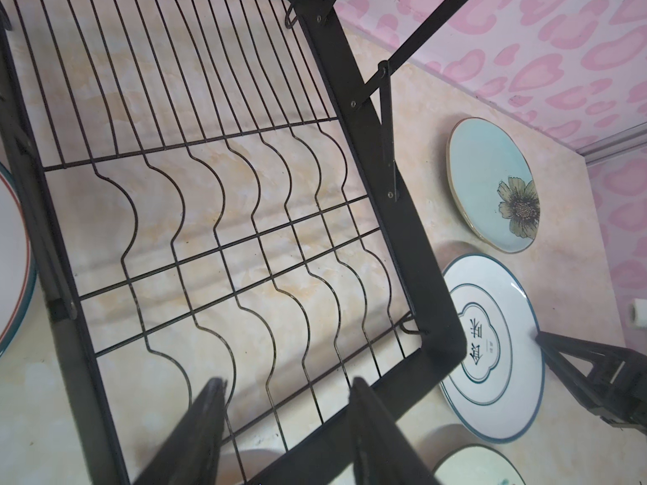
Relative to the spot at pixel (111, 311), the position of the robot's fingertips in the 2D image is lower.
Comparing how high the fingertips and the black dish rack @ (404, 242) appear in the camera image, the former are lower.
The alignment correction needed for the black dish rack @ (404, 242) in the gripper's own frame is 5 inches right and 2 inches down.
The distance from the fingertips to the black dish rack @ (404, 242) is 9 inches.
